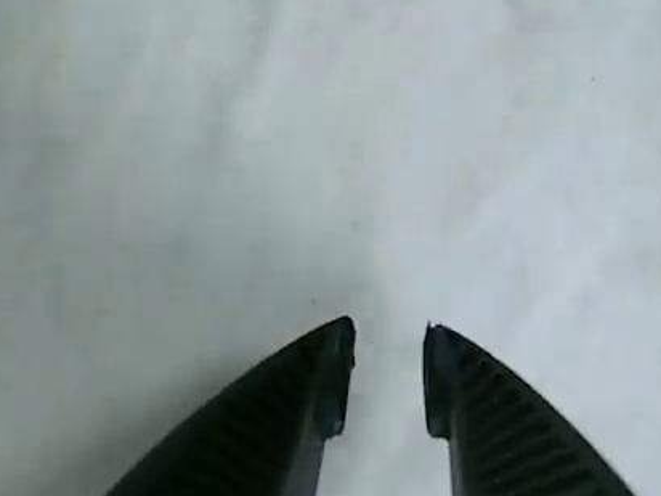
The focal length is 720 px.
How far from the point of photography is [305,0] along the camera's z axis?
14.8cm

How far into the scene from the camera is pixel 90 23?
0.144m

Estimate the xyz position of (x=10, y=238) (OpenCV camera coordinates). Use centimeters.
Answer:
(-5.7, -0.2, 13.9)

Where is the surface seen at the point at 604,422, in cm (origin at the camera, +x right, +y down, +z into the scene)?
(5.5, 3.6, 14.1)

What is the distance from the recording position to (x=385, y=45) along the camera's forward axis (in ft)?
0.486

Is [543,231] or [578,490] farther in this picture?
[543,231]

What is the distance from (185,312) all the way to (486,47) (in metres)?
0.081

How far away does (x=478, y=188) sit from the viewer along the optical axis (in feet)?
0.477

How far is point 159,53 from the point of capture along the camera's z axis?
0.144 m

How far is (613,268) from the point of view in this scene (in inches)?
5.71

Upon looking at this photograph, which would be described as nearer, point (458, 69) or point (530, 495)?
point (530, 495)

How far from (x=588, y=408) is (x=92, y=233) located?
4.00 inches

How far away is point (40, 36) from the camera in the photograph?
0.143 metres

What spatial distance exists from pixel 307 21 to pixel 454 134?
0.037m

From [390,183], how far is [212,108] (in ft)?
0.122

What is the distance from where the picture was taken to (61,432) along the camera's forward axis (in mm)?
136

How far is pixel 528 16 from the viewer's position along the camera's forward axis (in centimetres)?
15.2

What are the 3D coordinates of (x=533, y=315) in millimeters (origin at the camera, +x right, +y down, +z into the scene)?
(41, 14, 143)

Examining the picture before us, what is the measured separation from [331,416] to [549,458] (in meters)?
0.038

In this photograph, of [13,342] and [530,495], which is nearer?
[530,495]

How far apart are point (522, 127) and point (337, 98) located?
39 mm
